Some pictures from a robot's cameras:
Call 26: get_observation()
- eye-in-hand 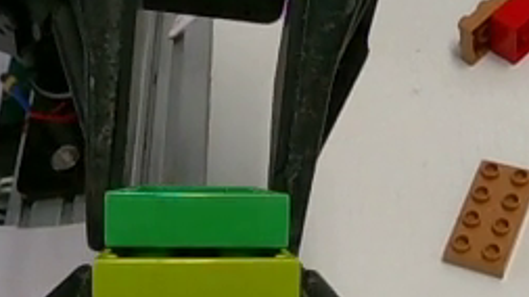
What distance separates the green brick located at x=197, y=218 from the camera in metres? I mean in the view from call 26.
0.138 metres
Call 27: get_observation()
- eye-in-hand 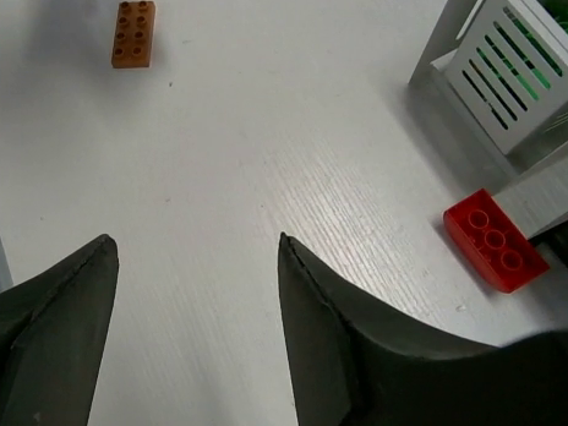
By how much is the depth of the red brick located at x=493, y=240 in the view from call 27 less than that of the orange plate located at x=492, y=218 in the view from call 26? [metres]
0.123 metres
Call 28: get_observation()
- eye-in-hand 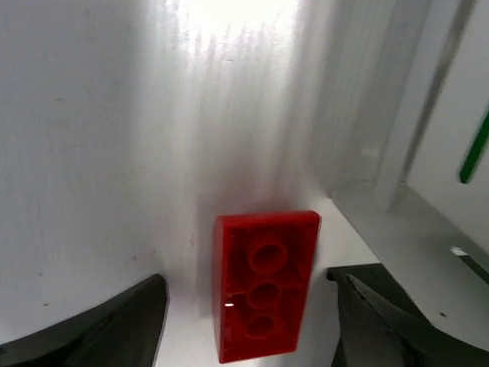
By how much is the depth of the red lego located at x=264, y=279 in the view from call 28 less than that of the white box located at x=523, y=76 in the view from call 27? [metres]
0.141 metres
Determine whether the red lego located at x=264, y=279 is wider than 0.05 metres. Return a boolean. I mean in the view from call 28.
False
